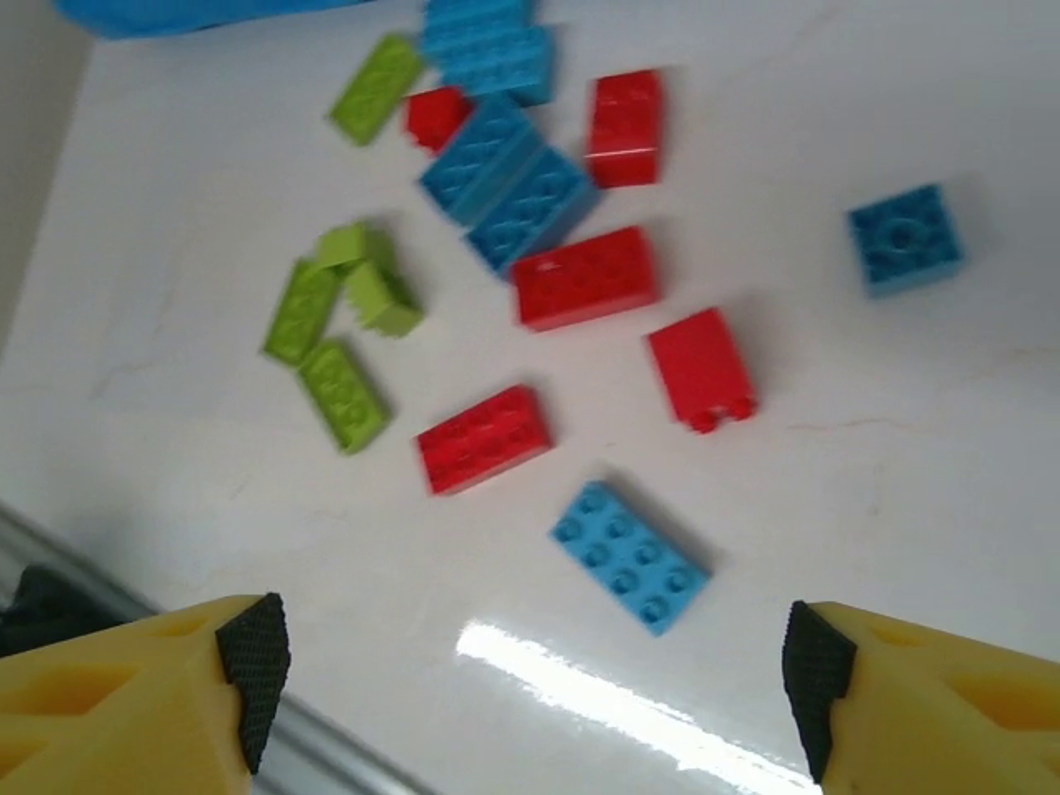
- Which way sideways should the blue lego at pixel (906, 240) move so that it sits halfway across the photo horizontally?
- Left.
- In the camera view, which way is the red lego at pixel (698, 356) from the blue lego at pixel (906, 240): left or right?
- Left.
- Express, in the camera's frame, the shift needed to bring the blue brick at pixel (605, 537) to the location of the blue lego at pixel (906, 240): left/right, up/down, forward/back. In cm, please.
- Right: 11 cm; up: 12 cm; back: 4 cm.
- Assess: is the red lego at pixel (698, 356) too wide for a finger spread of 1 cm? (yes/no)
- Yes.
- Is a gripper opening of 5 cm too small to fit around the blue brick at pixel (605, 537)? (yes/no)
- No.
